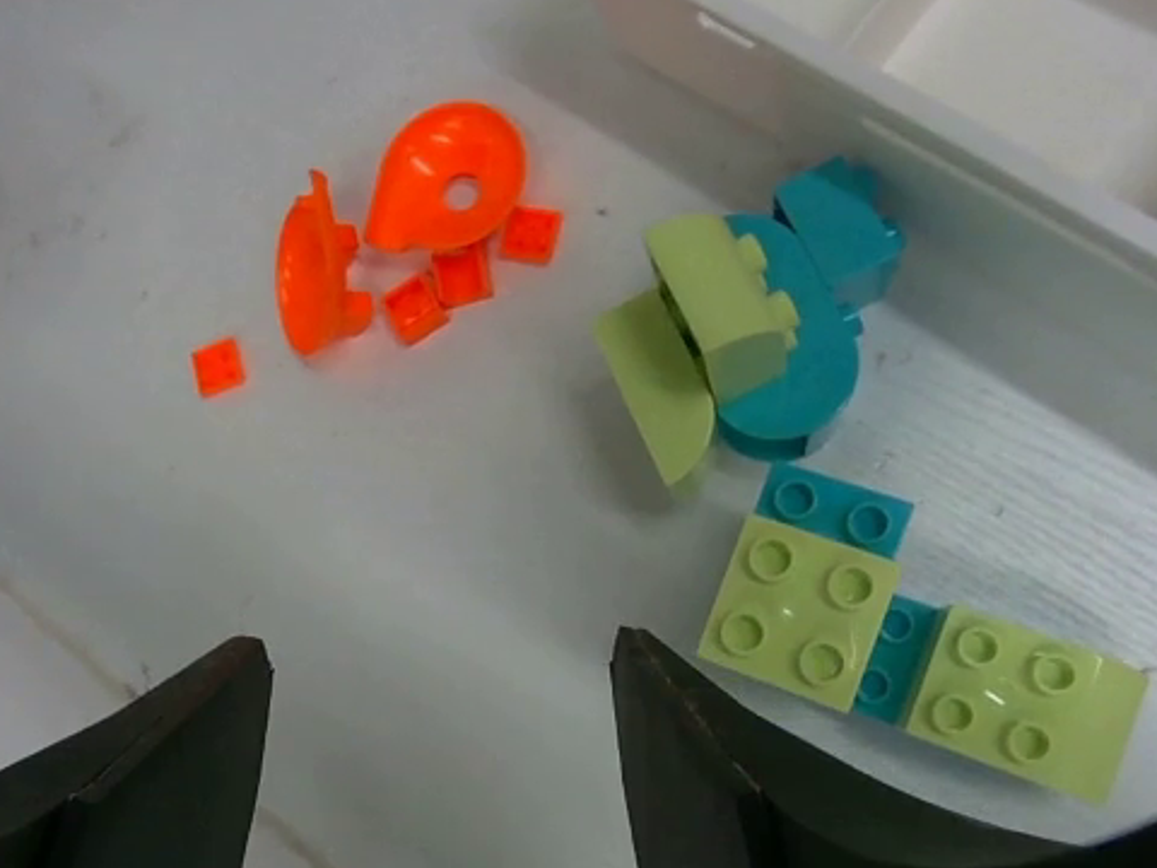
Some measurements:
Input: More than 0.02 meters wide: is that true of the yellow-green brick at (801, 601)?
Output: Yep.
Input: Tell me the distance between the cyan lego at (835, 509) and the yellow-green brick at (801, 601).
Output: ~0.024 meters.
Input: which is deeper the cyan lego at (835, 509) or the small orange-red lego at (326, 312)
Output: The small orange-red lego.
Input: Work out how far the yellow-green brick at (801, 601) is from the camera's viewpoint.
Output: ~0.218 meters.
